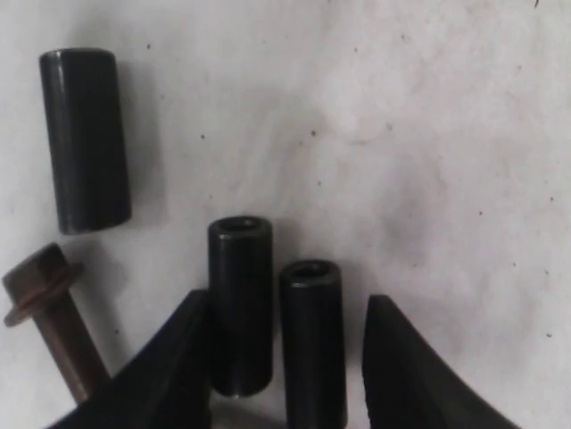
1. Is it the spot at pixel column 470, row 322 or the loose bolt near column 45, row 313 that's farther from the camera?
Between the spot at pixel column 470, row 322 and the loose bolt near column 45, row 313, the object deeper in the scene is the spot at pixel column 470, row 322.
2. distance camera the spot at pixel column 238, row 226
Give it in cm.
The depth of the spot at pixel column 238, row 226 is 10.8 centimeters.
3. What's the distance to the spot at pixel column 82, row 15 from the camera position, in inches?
The depth of the spot at pixel column 82, row 15 is 4.1 inches.
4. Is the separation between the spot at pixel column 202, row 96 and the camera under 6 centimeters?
No
